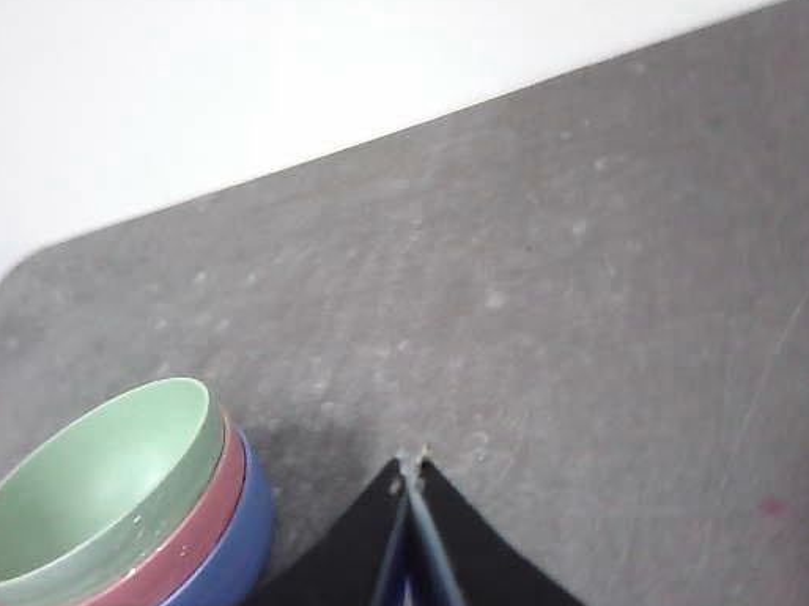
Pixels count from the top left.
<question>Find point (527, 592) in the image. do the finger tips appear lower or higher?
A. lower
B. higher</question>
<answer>B.</answer>
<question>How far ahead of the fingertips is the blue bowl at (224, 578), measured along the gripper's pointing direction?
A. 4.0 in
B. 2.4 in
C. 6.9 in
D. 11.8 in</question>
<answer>C.</answer>
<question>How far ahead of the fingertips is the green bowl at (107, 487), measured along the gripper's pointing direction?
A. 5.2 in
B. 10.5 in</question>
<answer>B.</answer>
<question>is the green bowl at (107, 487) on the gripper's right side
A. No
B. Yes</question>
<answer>A.</answer>
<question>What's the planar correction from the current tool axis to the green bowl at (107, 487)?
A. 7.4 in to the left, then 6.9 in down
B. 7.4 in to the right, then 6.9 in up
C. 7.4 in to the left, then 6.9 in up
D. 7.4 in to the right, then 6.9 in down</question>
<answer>A.</answer>
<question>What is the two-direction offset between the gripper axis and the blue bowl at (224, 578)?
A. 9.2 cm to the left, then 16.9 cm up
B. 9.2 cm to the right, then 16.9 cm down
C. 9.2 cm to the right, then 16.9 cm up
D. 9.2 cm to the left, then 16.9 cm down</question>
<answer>D.</answer>
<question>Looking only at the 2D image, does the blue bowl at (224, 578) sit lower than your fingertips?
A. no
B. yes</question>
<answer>B.</answer>
